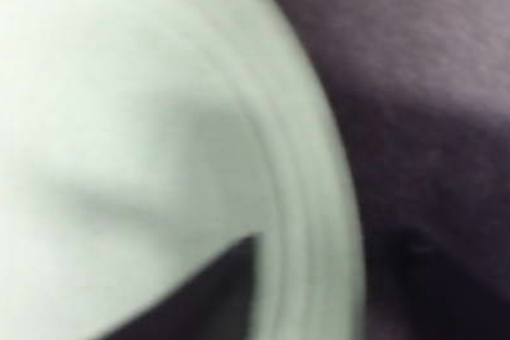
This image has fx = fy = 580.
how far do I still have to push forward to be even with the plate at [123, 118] approximately 3.4 centimetres
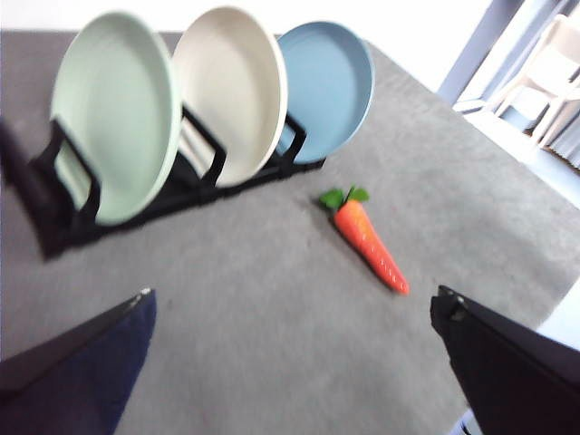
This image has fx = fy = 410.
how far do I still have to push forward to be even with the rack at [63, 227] approximately 25.9 centimetres
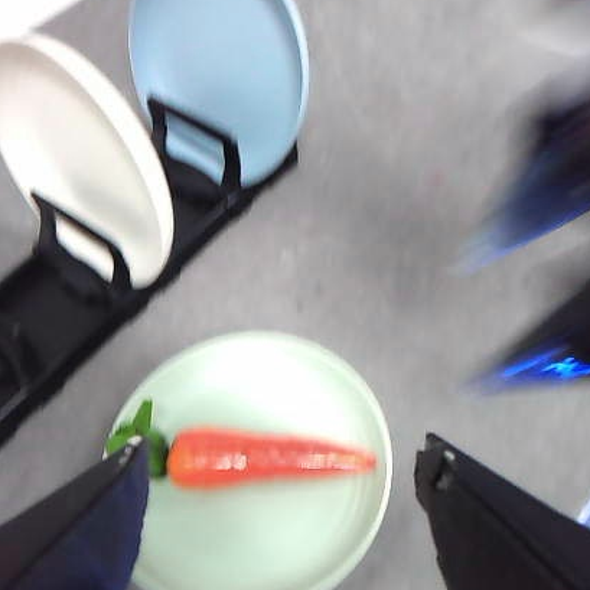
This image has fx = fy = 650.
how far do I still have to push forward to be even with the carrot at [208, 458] approximately 27.2 centimetres
